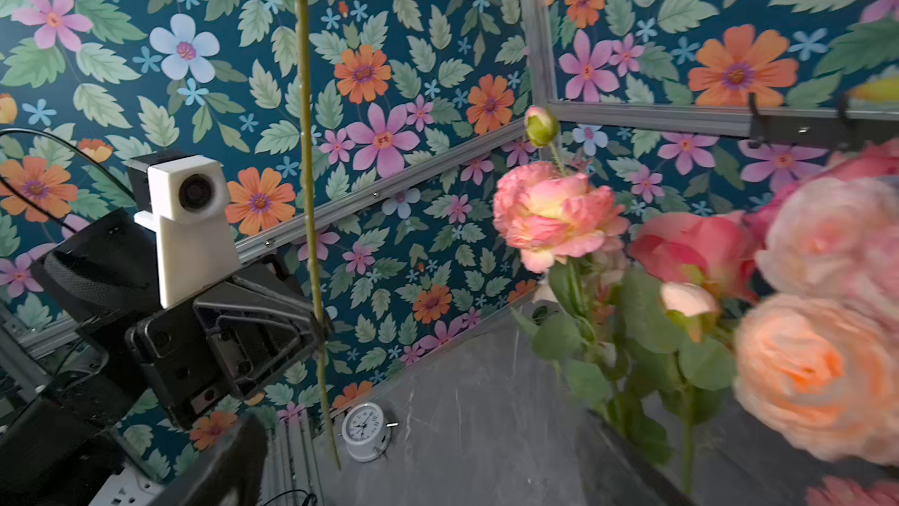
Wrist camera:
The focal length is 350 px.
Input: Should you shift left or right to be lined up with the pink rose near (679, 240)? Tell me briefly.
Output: That's right.
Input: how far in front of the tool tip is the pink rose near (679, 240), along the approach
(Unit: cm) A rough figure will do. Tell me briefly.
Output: 16 cm more.
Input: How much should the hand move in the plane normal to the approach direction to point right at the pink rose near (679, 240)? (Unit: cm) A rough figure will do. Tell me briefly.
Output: It's 19 cm right and 3 cm down.
